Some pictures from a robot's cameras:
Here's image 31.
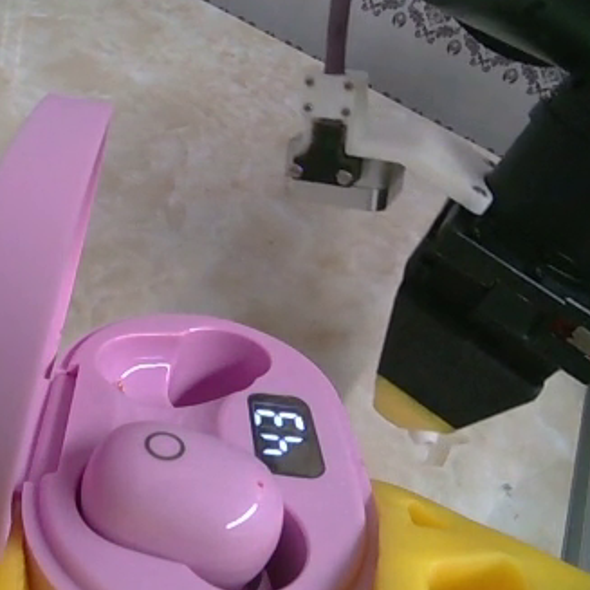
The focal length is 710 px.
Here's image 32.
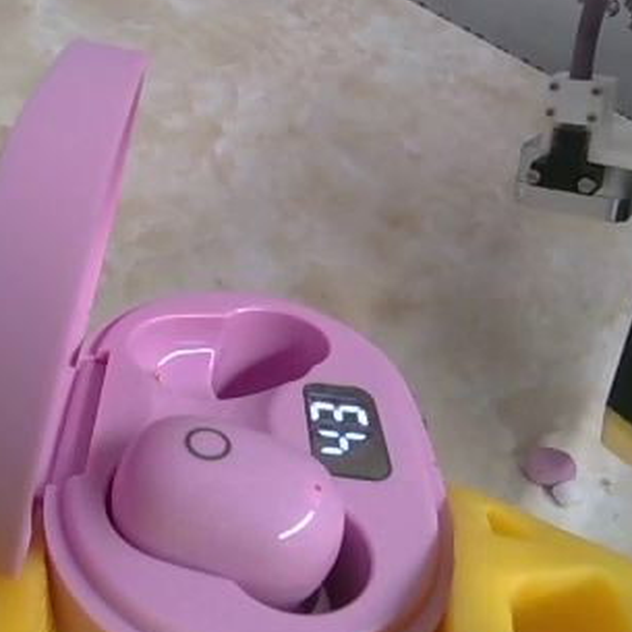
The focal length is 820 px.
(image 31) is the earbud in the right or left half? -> left
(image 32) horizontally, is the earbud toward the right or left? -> left
